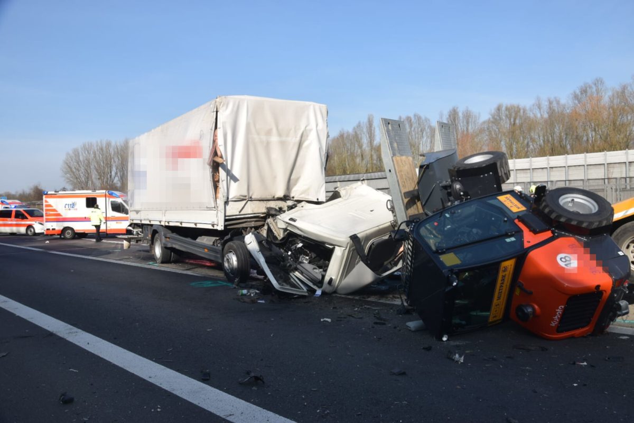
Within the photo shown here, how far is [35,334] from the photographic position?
5891 millimetres

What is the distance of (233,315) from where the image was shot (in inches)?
263

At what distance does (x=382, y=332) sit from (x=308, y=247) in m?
2.77

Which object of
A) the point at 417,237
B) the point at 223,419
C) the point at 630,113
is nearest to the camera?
the point at 223,419

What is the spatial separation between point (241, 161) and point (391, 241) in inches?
141

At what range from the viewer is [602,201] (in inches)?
193

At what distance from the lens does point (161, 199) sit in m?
12.2

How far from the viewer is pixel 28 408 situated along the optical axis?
3.80 meters

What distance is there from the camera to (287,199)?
10109mm

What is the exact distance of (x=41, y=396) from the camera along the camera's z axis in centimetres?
402

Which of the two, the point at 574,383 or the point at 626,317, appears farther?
the point at 626,317

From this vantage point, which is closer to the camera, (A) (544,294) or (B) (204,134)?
(A) (544,294)

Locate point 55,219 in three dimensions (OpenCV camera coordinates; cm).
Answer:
(-1370, 40, 2489)

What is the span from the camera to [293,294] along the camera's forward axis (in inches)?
300

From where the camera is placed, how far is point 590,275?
4355mm

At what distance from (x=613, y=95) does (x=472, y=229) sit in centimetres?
3041

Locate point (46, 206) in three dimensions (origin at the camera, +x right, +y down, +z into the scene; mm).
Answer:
(-14238, -264, 25000)

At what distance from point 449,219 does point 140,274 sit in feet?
26.1

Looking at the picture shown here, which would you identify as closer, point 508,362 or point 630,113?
point 508,362

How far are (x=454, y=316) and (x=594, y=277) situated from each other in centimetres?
131

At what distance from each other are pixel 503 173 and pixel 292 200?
180 inches

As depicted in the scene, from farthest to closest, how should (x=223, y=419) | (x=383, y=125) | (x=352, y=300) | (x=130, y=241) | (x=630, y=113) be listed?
(x=630, y=113) > (x=130, y=241) > (x=383, y=125) > (x=352, y=300) > (x=223, y=419)

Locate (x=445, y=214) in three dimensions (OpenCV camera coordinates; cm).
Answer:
(148, 3, 545)
